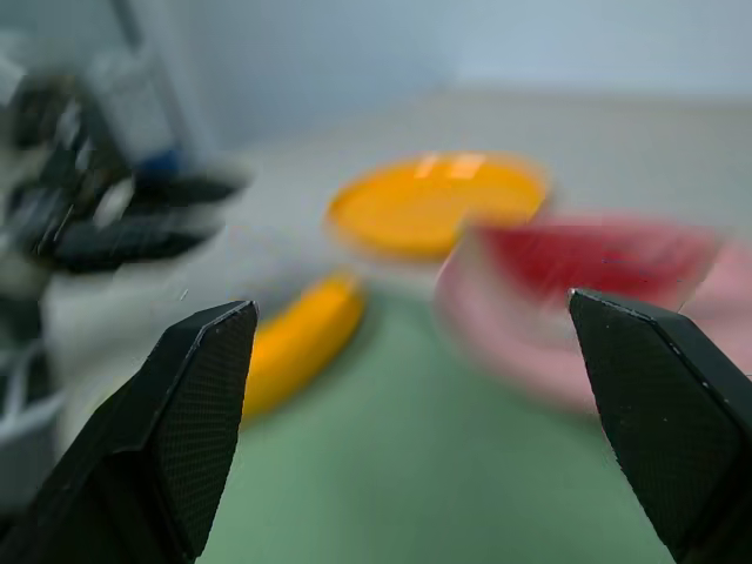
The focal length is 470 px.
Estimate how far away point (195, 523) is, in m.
0.068
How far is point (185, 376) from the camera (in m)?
0.066
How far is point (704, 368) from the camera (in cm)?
6.5
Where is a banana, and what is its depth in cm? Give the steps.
Pixel: (296, 343)
Opposite edges: (275, 317), (318, 372)
Apparent size = sqrt((318 - 275)**2 + (372 - 317)**2) = 70 px
True size ~ 4.0 cm
Depth = focal length * true size / apparent size = 470 * 4.0 / 70 = 26.9 cm
